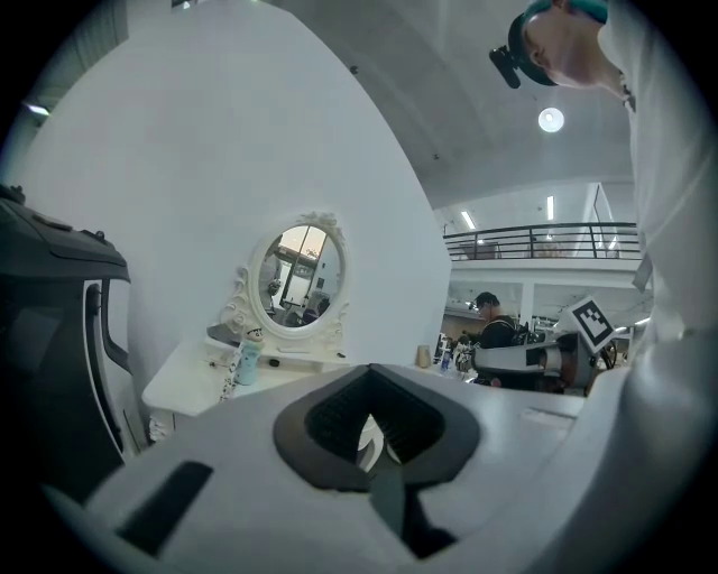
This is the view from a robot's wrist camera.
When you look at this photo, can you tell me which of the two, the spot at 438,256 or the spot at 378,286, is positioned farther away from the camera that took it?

As for the spot at 438,256 and the spot at 378,286, the farther away is the spot at 438,256.

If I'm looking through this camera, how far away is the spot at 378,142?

From where the picture was taken, the spot at 378,142 is about 114.3 centimetres away.

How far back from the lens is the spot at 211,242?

The camera's distance to the spot at 211,242 comes out to 57.3 centimetres.

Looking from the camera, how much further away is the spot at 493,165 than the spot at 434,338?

The depth offset of the spot at 493,165 relative to the spot at 434,338 is 135.8 centimetres.

